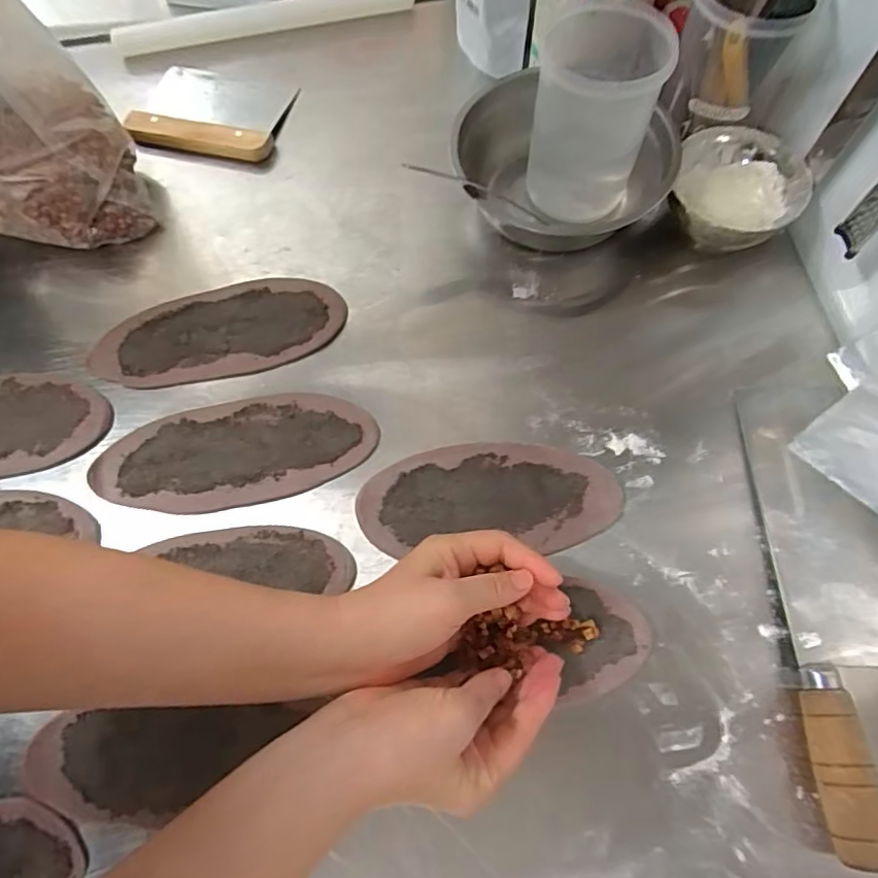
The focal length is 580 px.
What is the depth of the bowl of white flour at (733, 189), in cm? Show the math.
Edge pixels: (671, 189), (813, 188)
Physical span ≈ 11.9 cm
Apparent span = √((813 - 671)² + (189 - 188)²) = 142 px
Distance = focal length × physical span / apparent span = 580 × 11.9 / 142 = 48.6 cm
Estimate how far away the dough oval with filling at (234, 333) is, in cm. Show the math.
Edge pixels: (88, 369), (347, 305)
Physical span ≈ 22.7 cm
Apparent span = √((347 - 88)² + (369 - 305)²) = 267 px
Distance = focal length × physical span / apparent span = 580 × 22.7 / 267 = 49.3 cm
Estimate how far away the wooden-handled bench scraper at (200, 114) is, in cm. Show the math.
Edge pixels: (125, 116), (274, 145)
Physical span ≈ 15.6 cm
Apparent span = √((274 - 125)² + (145 - 116)²) = 152 px
Distance = focal length × physical span / apparent span = 580 × 15.6 / 152 = 59.5 cm
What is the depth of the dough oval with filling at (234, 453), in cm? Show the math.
Edge pixels: (87, 483), (379, 427)
Physical span ≈ 23.3 cm
Apparent span = √((379 - 87)² + (483 - 427)²) = 297 px
Distance = focal length × physical span / apparent span = 580 × 23.3 / 297 = 45.5 cm
